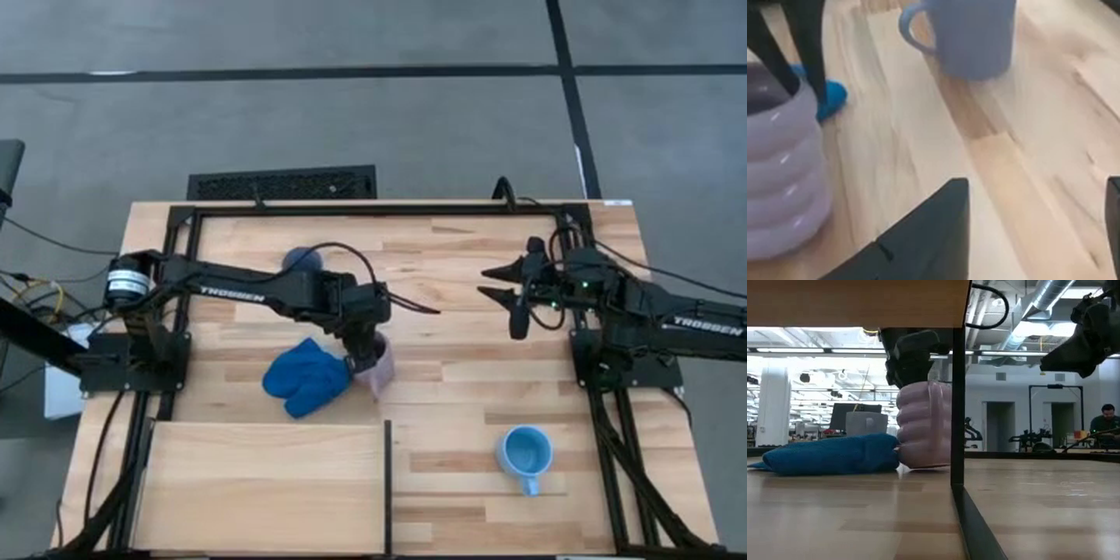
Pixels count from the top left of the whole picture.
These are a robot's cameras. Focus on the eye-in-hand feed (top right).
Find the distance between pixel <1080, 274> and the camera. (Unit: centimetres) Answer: 30.4
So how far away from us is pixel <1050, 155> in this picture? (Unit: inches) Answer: 15.2
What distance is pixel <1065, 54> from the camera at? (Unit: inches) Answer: 19.3
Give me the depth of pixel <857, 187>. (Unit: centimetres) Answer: 38.8
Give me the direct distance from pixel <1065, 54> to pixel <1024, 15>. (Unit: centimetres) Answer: 9.4
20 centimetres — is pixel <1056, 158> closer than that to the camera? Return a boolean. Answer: False
